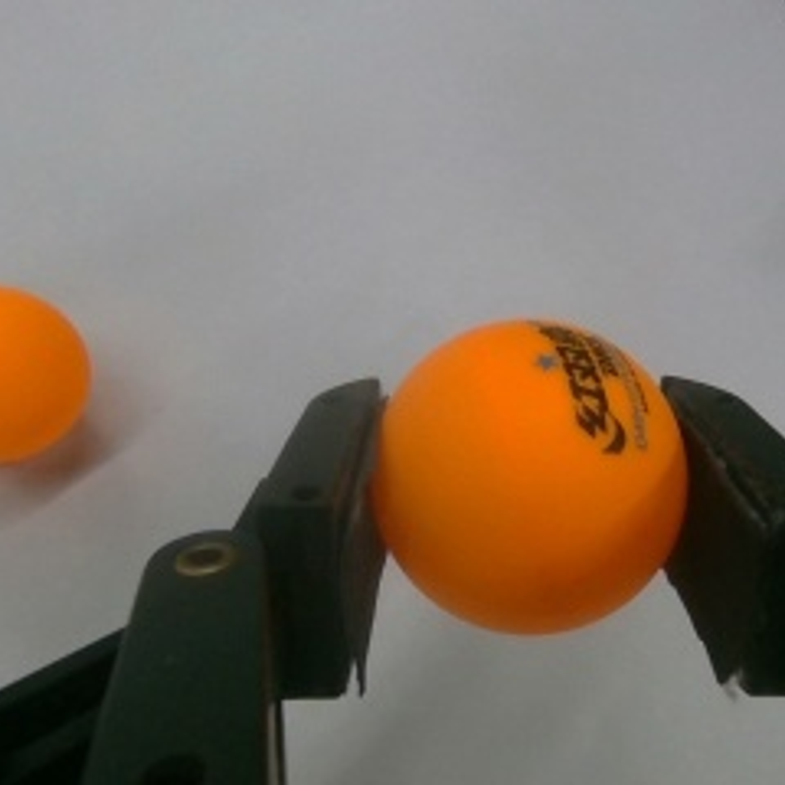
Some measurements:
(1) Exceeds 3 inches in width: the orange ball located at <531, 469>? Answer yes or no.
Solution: No
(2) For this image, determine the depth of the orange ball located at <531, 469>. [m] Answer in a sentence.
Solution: The depth of the orange ball located at <531, 469> is 0.066 metres.
